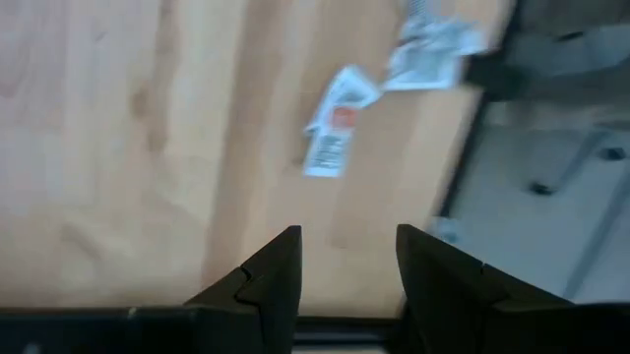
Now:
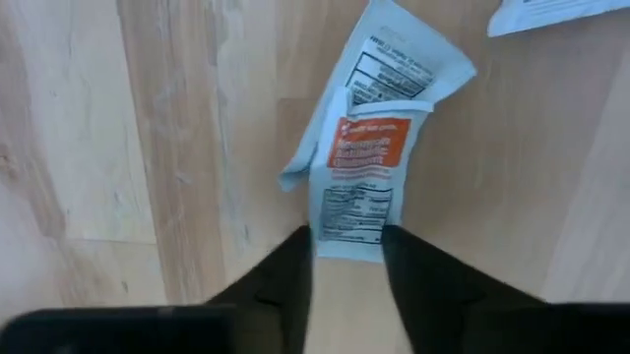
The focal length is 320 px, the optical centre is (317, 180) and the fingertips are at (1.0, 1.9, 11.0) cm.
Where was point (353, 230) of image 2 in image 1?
[326, 161]
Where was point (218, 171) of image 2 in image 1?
[262, 126]
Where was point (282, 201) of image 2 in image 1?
[296, 143]
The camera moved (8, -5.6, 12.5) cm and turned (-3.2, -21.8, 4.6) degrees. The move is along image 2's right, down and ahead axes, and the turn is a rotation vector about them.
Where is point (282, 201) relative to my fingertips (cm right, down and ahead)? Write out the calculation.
Same point in image 1: (296, 143)
Lens distortion: small
Corrected for the turn = (296, 143) rotated by (3.2, 21.8, -4.6) degrees = (418, 119)
Disparity in x = 418 - 282 = 136 px
Pixels from centre = 418 - 317 = 101 px
Depth = (focal length * move right - pixels from centre * move ahead) / disparity = (320 * 8 - 101 * 12.5) / 136 = (2560 - 1262.5) / 136 = 1297.5 / 136 = 9.5 cm
Right of the camera = (x - centre x) * depth / focal length = (282 - 317) * 9.5 / 320 = -1.0 cm
Down from the camera = (y - centre y) * depth / focal length = (201 - 180) * 9.5 / 320 = 0.6 cm
From the fingertips = (right, down, depth) - fingertips = (-1.0, 0.6, 9.5) - (1.0, 1.9, 11.0) = (-2.0, -1.3, -1.5) cm
Would the fingertips close on that exact spot? maybe
